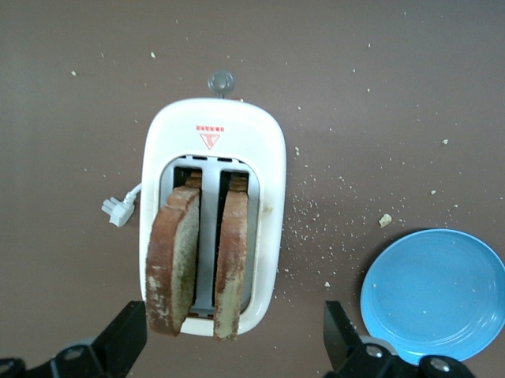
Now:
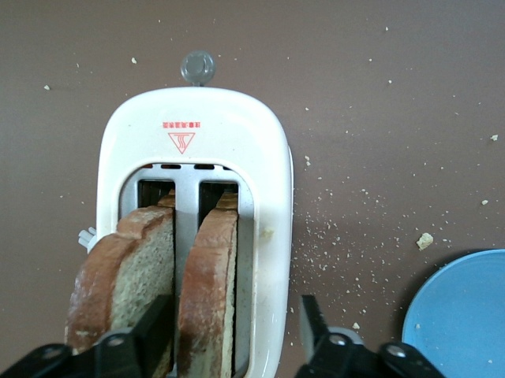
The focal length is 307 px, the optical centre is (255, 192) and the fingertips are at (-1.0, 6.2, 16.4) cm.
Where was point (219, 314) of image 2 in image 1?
[243, 258]
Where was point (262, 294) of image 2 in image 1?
[262, 251]
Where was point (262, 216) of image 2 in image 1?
[265, 197]
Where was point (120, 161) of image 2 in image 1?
[162, 152]
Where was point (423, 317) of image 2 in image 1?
[378, 279]
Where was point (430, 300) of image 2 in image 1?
[385, 266]
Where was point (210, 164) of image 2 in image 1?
[229, 158]
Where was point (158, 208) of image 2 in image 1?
[189, 188]
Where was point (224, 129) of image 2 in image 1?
[241, 133]
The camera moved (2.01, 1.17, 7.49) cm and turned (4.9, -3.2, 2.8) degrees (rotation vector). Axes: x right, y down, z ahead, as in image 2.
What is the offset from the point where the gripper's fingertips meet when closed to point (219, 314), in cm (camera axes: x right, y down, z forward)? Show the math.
Same point in image 1: (243, 258)
Lens distortion: small
With the camera's turn undone = (243, 258) rotated by (-4.9, 3.2, -2.8) degrees = (264, 286)
Shift in x = 264 − 219 = 45 px
Pixels from centre = 264 − 255 = 9 px
Depth = (focal length × move right − pixels from centre × move ahead) / shift = (307 × 2.01 − 9 × 7.49) / 45 = (617.07 − 67.41) / 45 = 549.66 / 45 = 12.2 cm
Right of the camera = (x − centre x) × depth / focal length = (219 − 255) × 12.2 / 307 = -1.4 cm
Down from the camera = (y − centre y) × depth / focal length = (314 − 192) × 12.2 / 307 = 4.8 cm
From the fingertips = (right, down, depth) − fingertips = (-1.4, 4.8, 12.2) − (-1.0, 6.2, 16.4) = (-0.4, -1.4, -4.2) cm
Between the fingers? maybe
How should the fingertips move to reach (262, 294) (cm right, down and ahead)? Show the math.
Same point in image 1: (262, 251)
Lens distortion: small
With the camera's turn undone = (262, 251) rotated by (-4.9, 3.2, -2.8) degrees = (283, 278)
Shift in x = 283 − 262 = 21 px
Pixels from centre = 283 − 255 = 28 px
Depth = (focal length × move right − pixels from centre × move ahead) / shift = (307 × 2.01 − 28 × 7.49) / 21 = (617.07 − 209.72) / 21 = 407.35 / 21 = 19.4 cm
Right of the camera = (x − centre x) × depth / focal length = (262 − 255) × 19.4 / 307 = 0.4 cm
Down from the camera = (y − centre y) × depth / focal length = (294 − 192) × 19.4 / 307 = 6.4 cm
From the fingertips = (right, down, depth) − fingertips = (0.4, 6.4, 19.4) − (-1.0, 6.2, 16.4) = (1.4, 0.2, 3.0) cm
Between the fingers? no
